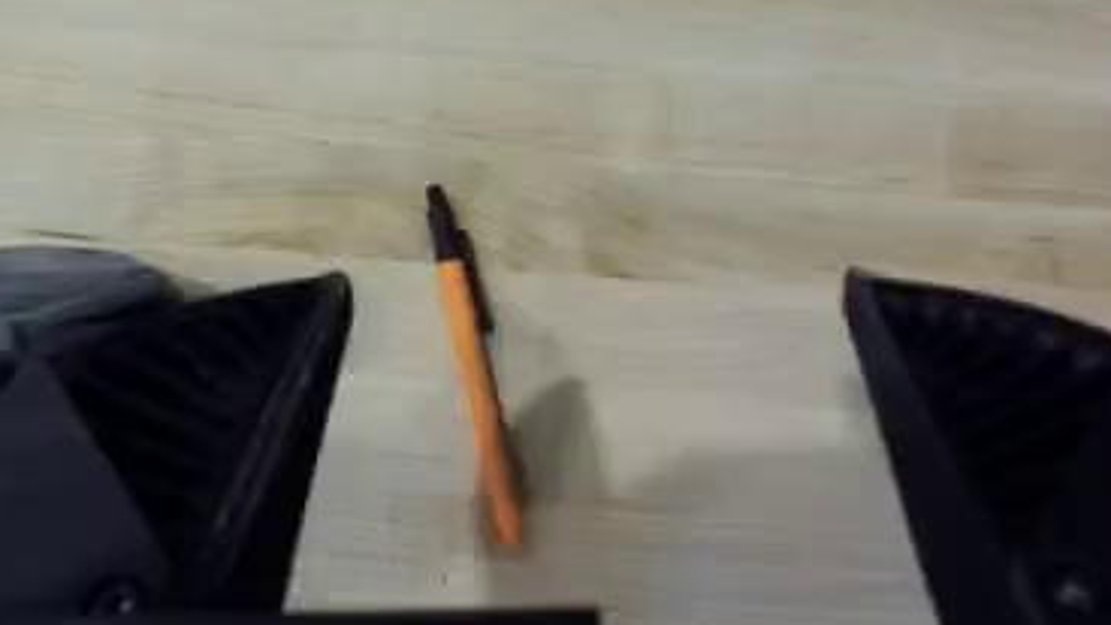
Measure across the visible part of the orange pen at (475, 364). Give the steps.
Actual span ~ 14.3 cm
Opposite edges: (442, 189), (511, 548)
Apparent span = sqrt((511 - 442)**2 + (548 - 189)**2) = 366 px
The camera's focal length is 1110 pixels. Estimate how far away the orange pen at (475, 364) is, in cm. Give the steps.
Depth = focal length * actual span / apparent span = 1110 * 14.3 / 366 = 43.4 cm
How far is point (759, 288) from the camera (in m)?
0.445
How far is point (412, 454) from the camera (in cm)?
42.6
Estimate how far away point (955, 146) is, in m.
0.463
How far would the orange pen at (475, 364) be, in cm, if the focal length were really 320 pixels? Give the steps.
Depth = focal length * actual span / apparent span = 320 * 14.3 / 366 = 12.5 cm
